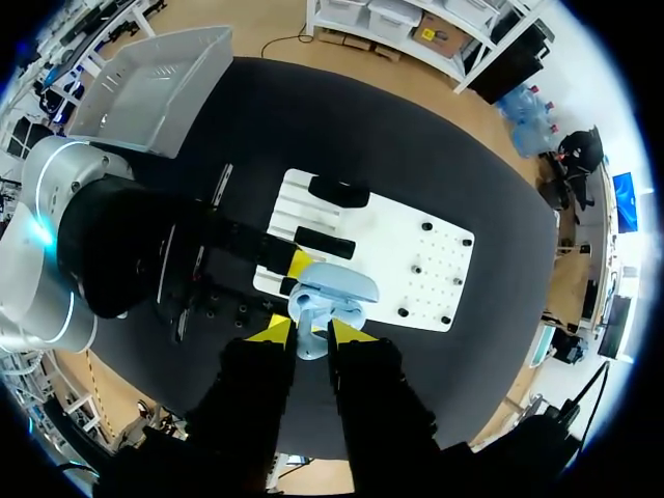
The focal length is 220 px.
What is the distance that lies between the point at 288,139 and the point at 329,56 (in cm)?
131.9

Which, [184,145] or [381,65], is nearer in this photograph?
[184,145]

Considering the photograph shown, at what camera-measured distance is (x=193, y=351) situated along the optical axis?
10.23 inches

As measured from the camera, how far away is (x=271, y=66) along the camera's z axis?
272 mm

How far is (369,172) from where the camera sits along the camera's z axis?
27.9 centimetres

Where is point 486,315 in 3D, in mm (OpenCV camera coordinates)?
(296, 131, 290)

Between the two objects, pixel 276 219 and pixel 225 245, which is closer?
pixel 225 245

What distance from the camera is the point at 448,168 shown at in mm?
287

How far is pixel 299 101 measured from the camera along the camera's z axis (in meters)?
0.274

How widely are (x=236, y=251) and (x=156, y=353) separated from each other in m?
0.310

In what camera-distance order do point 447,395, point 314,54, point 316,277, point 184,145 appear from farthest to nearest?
1. point 314,54
2. point 447,395
3. point 184,145
4. point 316,277

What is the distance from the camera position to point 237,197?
268 millimetres

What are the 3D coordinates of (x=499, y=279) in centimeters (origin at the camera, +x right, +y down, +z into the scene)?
(32.5, 6.8, 29.2)

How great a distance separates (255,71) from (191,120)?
13.4cm

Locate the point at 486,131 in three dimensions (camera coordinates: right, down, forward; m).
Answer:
(1.215, -0.808, 1.095)

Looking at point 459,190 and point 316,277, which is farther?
point 459,190

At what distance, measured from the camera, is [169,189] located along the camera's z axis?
26.2 centimetres

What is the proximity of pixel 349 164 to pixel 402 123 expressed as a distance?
0.381 ft

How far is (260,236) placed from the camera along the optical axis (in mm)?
129

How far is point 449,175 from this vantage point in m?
0.287

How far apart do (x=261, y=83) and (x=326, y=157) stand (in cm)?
16.9

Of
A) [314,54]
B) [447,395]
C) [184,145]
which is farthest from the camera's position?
[314,54]

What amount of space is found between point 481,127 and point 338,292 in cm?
174.5
